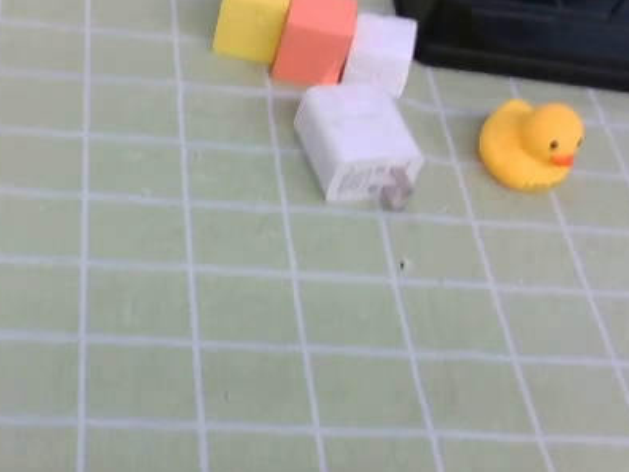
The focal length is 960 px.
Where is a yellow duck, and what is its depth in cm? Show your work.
Pixel: (531, 143)
Opposite edges: (484, 128), (574, 158)
Span in the image = √((574 - 484)² + (158 - 128)²) = 95 px
Actual span ≈ 4.8 cm
Depth = focal length × actual span / span in the image = 960 × 4.8 / 95 = 48.5 cm
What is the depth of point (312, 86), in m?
0.530
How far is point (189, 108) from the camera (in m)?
0.508
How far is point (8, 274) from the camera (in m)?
0.425
